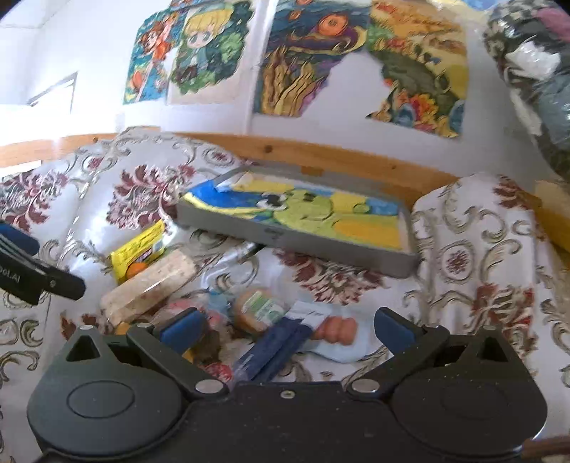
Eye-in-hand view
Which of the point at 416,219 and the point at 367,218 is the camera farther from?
The point at 367,218 sits farther back.
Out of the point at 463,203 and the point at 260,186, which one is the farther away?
Farther: the point at 260,186
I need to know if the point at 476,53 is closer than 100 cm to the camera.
Yes
